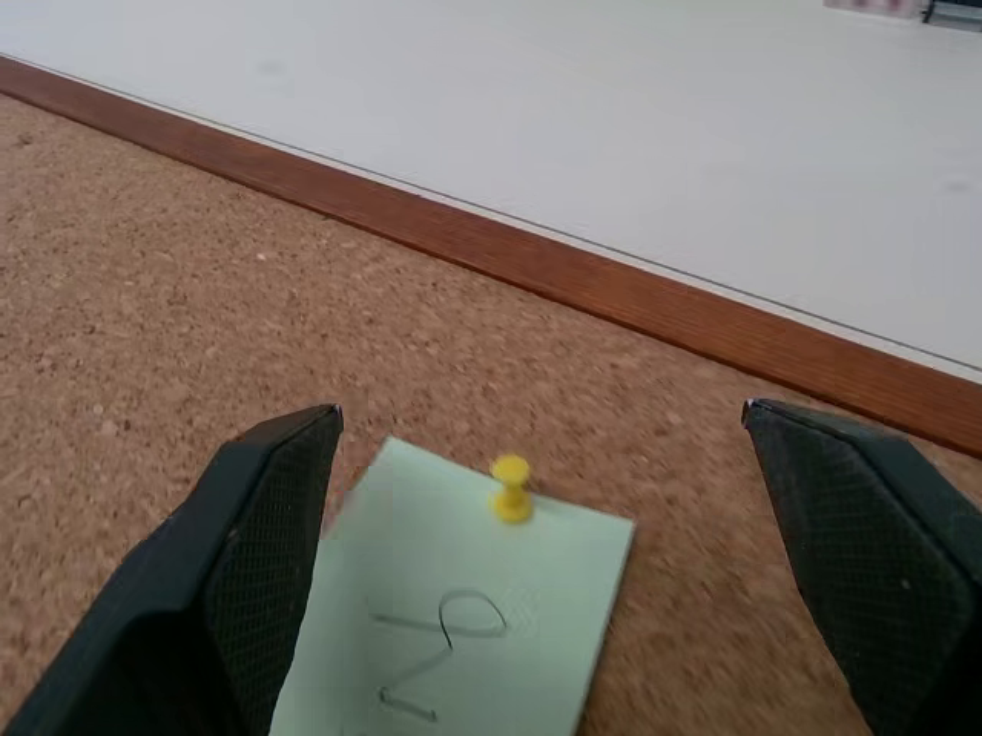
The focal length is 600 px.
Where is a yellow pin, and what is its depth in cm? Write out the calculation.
Position in the image: (510, 486)
Edge pixels: (509, 454), (512, 523)
Size in the image = √((512 - 509)² + (523 - 454)²) = 69 px
Actual size ≈ 1.4 cm
Distance from the camera = focal length × actual size / size in the image = 600 × 1.4 / 69 = 12.2 cm
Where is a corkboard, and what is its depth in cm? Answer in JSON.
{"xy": [660, 614], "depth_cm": 9.9}
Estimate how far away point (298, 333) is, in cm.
14.2
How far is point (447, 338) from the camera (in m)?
0.139
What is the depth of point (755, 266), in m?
0.155
